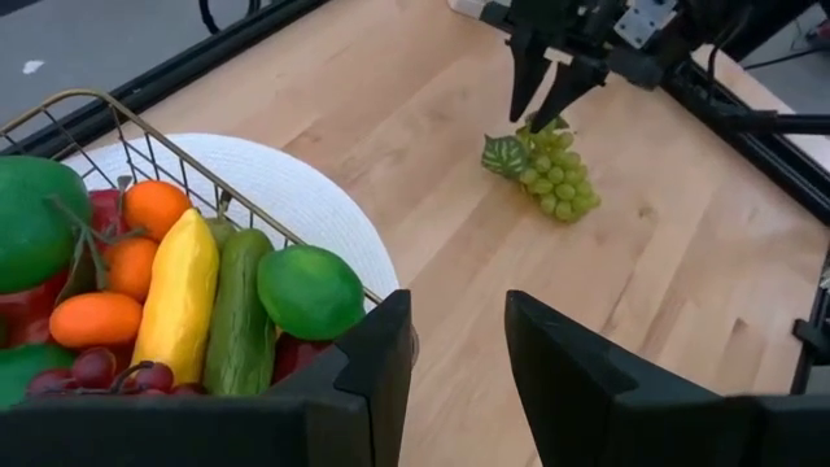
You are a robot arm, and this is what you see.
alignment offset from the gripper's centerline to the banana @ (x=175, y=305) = left: 0.149 m, down: 0.063 m
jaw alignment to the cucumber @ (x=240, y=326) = left: 0.114 m, down: 0.076 m
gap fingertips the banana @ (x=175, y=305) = 0.198 m
